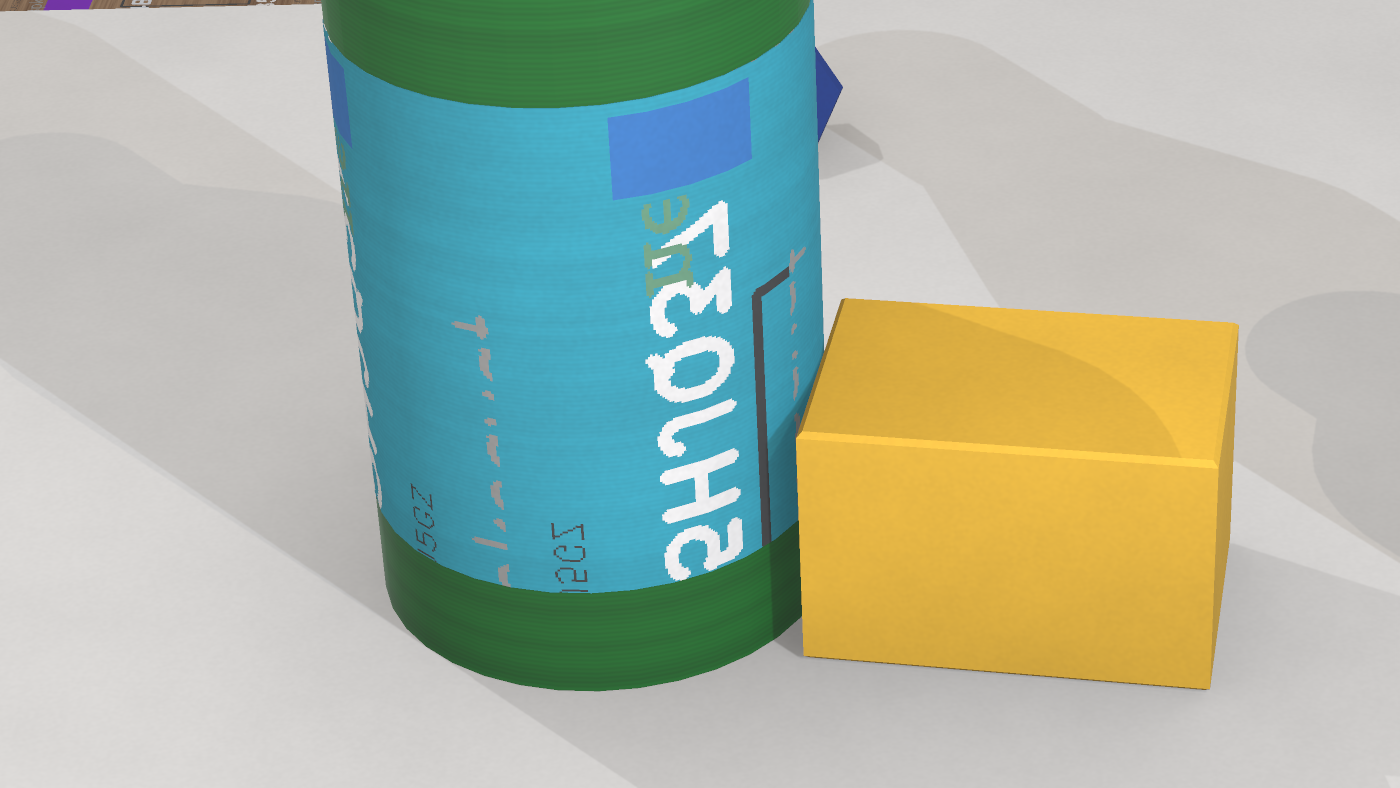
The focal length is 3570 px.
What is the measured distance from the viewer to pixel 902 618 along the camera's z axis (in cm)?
44.2

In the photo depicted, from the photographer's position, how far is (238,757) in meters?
0.437

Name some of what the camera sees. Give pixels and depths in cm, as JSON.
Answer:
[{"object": "block", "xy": [1018, 492], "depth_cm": 42.9}]

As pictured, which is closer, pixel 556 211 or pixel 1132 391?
pixel 556 211

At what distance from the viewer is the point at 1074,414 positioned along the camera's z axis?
432 millimetres

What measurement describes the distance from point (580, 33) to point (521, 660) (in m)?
0.088

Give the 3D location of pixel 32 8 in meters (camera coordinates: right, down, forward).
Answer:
(-0.485, -0.280, 2.594)

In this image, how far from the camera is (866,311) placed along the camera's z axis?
1.491 ft

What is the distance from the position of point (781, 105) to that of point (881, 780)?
8.1 centimetres

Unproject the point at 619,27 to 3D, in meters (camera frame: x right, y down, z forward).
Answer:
(-0.009, -0.041, 0.397)

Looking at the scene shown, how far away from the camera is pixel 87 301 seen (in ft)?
1.749

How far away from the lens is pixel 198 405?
0.507 meters

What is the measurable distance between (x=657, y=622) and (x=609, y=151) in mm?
66

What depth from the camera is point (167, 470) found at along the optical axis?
0.492 meters

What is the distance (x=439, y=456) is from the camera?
0.434 meters

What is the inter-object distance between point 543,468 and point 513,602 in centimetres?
2.1

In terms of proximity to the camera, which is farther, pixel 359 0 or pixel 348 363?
pixel 348 363

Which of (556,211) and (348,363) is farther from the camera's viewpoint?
(348,363)
